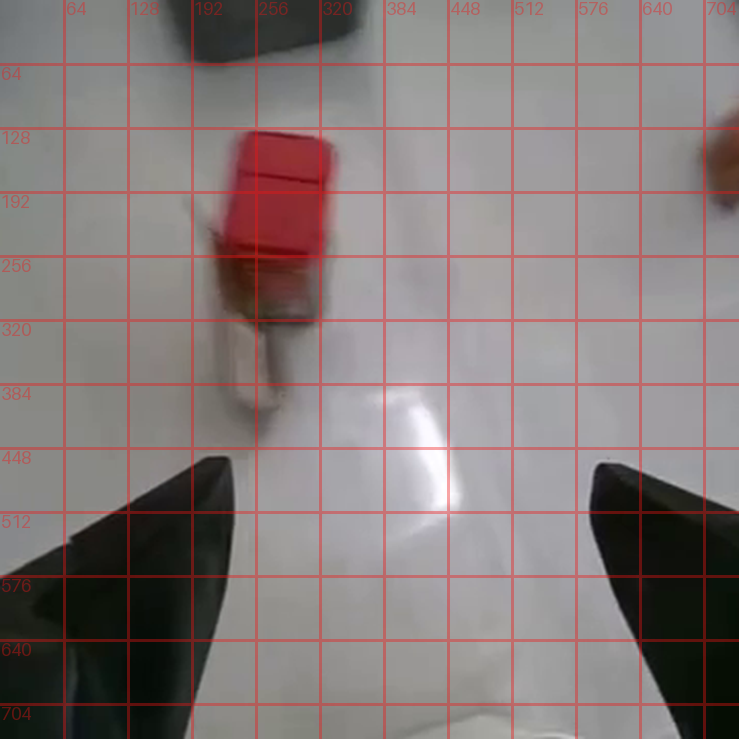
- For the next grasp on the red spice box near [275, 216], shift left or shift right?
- left
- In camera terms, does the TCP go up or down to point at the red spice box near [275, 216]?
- up
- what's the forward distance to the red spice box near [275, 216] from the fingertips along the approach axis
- about 20.2 cm
